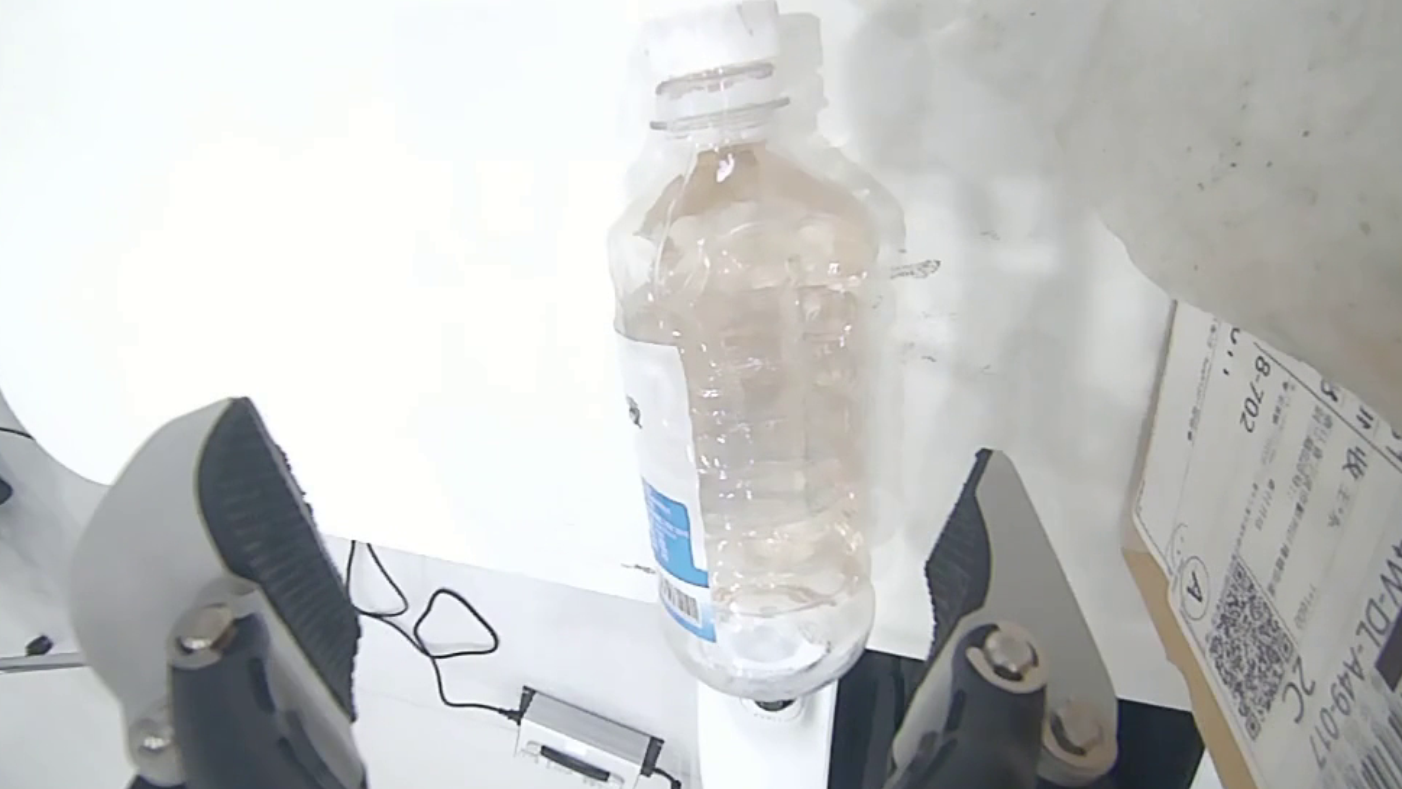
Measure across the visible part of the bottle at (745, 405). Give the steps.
Actual size ~ 18.8 cm
Edge pixels: (745, 3), (745, 697)
Size in pixels = 697 - 3 = 694 px
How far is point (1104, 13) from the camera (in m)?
0.15
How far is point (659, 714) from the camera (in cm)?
129.4
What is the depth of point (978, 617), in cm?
8.9
